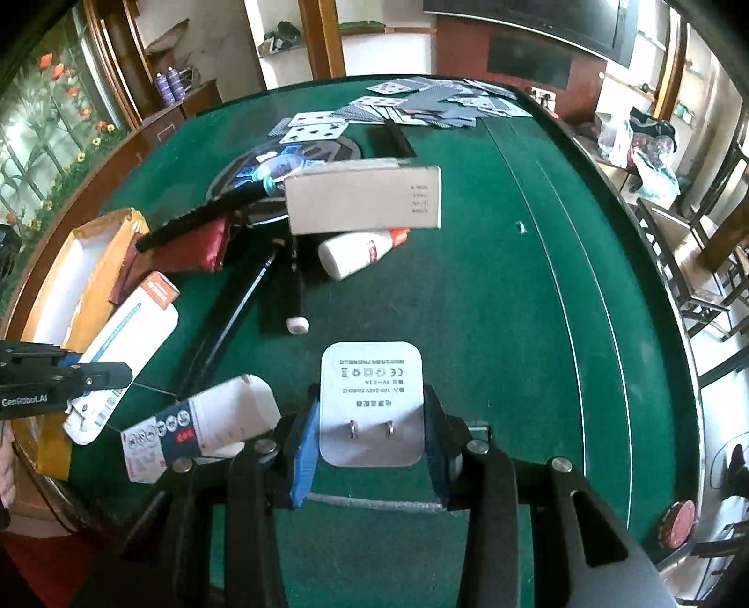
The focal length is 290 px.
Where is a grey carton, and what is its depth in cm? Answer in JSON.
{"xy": [365, 199], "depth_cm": 17.3}
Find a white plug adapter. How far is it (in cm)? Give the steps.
Location: (372, 398)
Edge pixels: (319, 404), (423, 404)
Apparent span = 423 - 319 = 104 px
Real span ~ 3.9 cm
Distance = focal length * real span / apparent span = 290 * 3.9 / 104 = 10.9 cm
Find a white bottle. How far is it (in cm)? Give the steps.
Location: (361, 250)
Edge pixels: (358, 232), (372, 264)
Apparent span = sqrt((372 - 358)**2 + (264 - 232)**2) = 35 px
Real span ~ 2.4 cm
Distance = focal length * real span / apparent span = 290 * 2.4 / 35 = 19.9 cm
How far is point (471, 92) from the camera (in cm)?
38.3
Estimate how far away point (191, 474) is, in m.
0.06
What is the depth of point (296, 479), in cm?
7.1
